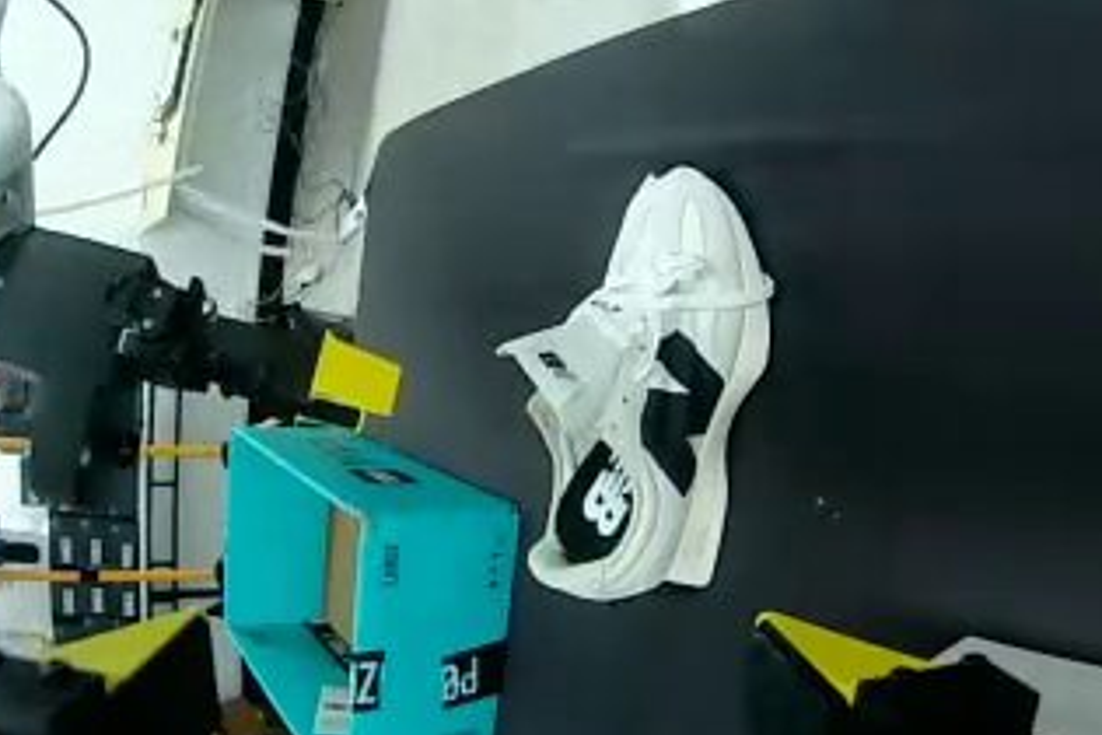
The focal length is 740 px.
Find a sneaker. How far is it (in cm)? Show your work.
Position in the image: (652, 365)
Opposite edges: (573, 591), (680, 171)
Apparent size = sqrt((680 - 573)**2 + (591 - 171)**2) = 433 px
True size ~ 28.0 cm
Depth = focal length * true size / apparent size = 740 * 28.0 / 433 = 47.9 cm
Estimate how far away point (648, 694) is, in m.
0.509
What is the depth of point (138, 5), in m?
2.895
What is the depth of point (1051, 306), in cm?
29.3
